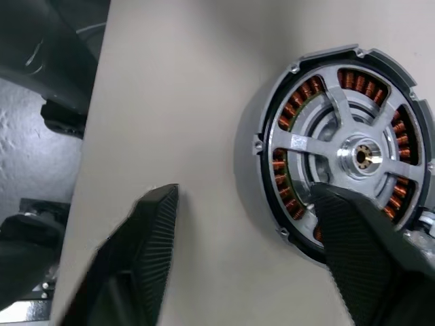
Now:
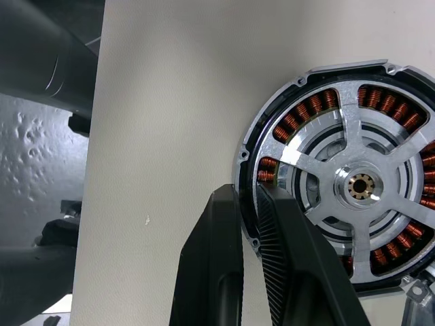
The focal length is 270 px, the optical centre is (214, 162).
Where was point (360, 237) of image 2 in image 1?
hidden
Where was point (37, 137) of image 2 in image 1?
[0, 128]
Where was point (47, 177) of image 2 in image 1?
[6, 172]
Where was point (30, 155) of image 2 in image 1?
out of view
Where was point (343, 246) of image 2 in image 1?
hidden
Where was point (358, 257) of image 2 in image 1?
hidden
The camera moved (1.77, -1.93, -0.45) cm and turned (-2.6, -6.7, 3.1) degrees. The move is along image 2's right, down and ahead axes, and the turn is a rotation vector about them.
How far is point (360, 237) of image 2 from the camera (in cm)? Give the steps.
Same point in image 1: hidden, so can't triangulate
Estimated depth ≈ 9.7 cm
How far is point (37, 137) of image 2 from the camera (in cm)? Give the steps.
Same point in image 1: (0, 128)
Lens distortion: small
With the camera's turn undone = (0, 128) rotated by (2.6, 6.7, -3.1) degrees = (45, 129)
Shift in x = 45 - 37 = 8 px, too small to triangulate
Estimated depth ≈ 67.7 cm
